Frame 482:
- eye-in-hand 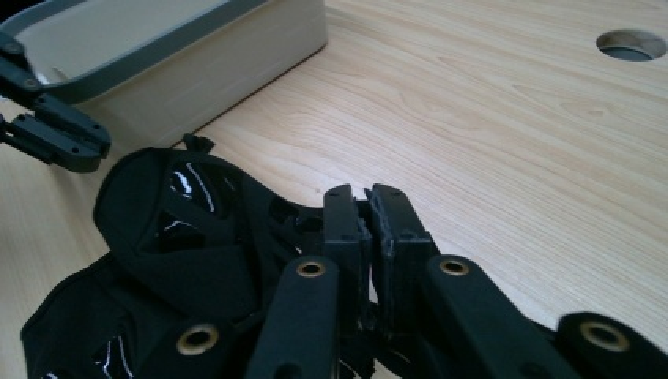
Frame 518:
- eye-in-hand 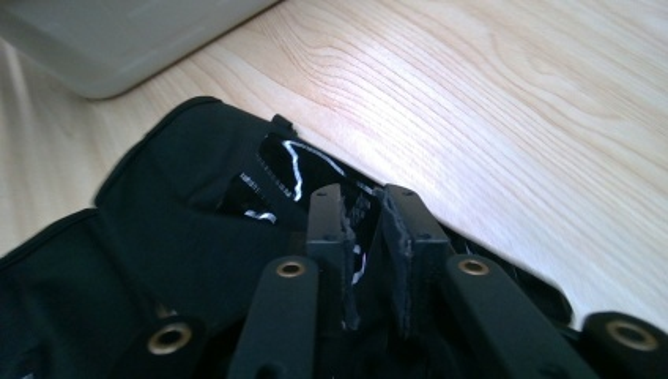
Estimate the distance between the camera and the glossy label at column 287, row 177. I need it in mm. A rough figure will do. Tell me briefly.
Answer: Roughly 154 mm.
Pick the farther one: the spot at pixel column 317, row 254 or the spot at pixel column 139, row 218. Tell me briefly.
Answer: I think the spot at pixel column 139, row 218.
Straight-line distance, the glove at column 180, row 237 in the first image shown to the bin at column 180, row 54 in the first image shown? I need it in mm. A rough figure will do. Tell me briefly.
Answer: Looks like 158 mm.
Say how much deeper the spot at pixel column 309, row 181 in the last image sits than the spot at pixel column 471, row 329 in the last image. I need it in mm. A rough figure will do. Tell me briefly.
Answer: Around 95 mm, I think.
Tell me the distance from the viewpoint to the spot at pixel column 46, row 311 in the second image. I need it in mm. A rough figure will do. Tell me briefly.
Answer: 145 mm or so.
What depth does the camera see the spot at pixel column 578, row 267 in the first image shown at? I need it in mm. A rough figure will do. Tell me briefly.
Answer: That's 190 mm.
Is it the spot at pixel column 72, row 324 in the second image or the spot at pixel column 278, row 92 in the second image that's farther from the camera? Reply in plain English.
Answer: the spot at pixel column 278, row 92 in the second image
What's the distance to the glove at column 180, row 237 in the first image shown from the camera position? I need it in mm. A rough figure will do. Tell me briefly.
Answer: Estimated at 169 mm.
